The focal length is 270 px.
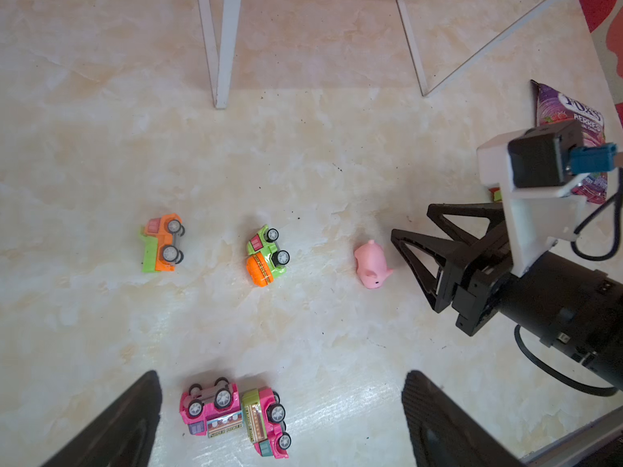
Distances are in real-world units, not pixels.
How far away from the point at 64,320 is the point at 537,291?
36.7 cm

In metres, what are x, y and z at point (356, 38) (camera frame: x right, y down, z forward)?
(0.058, -0.245, 0.367)

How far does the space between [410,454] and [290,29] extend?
472mm

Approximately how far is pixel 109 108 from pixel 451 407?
1.069ft

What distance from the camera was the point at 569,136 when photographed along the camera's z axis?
179 millimetres

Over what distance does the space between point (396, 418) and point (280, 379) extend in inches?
5.30

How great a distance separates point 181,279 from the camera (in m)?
0.244

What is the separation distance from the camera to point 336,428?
27.6 cm

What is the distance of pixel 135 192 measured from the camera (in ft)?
0.787

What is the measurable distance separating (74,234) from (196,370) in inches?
6.11

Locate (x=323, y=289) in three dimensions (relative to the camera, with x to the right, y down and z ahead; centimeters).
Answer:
(1.1, 5.5, 29.4)

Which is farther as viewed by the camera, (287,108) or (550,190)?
(287,108)

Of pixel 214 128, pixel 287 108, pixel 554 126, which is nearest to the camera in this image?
pixel 554 126

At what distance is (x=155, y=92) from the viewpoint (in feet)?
0.855

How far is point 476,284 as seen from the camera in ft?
0.712

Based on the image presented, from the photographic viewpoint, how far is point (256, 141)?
0.292 m

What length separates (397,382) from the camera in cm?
30.8

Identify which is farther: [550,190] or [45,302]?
[45,302]

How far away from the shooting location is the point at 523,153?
0.597 ft

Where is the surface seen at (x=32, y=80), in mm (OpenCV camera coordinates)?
(-258, -132, 222)

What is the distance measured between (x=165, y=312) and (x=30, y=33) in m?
0.278

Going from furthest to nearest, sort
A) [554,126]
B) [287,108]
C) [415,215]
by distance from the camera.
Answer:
[415,215] → [287,108] → [554,126]

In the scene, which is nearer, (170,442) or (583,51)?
(170,442)
